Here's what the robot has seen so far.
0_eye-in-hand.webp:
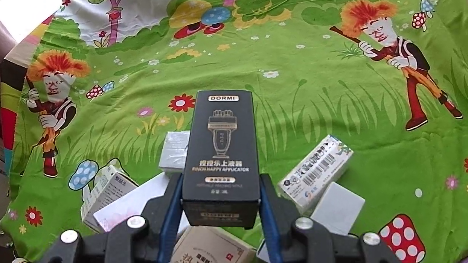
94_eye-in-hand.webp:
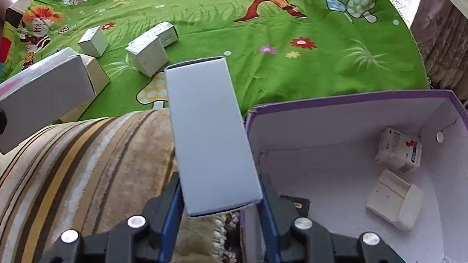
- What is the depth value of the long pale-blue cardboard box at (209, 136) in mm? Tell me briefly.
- About 112mm from the camera.
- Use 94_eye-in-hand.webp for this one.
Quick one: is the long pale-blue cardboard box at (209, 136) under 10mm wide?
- no
